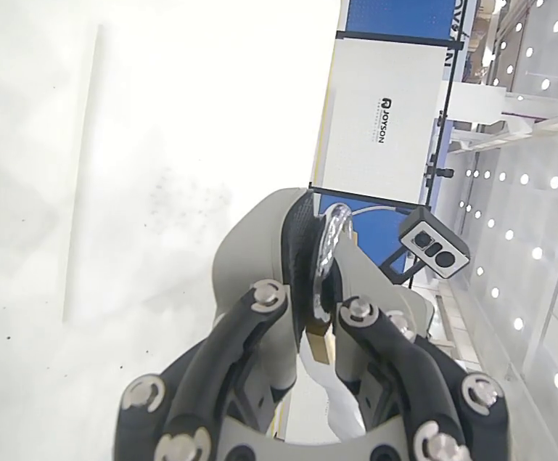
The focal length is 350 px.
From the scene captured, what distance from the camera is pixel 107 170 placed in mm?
252

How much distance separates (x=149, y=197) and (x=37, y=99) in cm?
11.2

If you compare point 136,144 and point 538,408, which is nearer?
point 136,144

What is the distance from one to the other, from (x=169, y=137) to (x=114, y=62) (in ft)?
0.251

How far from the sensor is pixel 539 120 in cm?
563.7

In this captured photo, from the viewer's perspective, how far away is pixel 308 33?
56.3cm

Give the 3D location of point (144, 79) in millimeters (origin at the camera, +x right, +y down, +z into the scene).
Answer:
(-99, -111, 262)

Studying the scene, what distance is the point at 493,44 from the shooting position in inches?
254.82

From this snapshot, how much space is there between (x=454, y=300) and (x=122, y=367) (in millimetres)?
8057

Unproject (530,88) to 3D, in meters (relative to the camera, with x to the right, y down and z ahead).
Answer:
(4.779, -2.721, 5.922)

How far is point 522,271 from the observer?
240.37 inches

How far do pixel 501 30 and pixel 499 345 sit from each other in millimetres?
6406

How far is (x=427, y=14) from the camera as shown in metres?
2.900

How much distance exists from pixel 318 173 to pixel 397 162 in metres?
0.810

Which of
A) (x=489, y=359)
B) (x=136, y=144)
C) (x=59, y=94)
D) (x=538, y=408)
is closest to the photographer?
(x=59, y=94)

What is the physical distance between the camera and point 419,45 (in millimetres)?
2979

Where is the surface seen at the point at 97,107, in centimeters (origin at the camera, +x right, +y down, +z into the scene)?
(-11.6, -7.9, 23.2)

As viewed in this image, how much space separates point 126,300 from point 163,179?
4.21 inches

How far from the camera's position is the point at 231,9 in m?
0.342

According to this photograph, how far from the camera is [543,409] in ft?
16.622

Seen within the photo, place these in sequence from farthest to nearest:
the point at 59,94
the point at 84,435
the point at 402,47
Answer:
the point at 402,47
the point at 84,435
the point at 59,94

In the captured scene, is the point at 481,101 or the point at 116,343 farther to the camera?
the point at 481,101

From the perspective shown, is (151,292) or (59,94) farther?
(151,292)
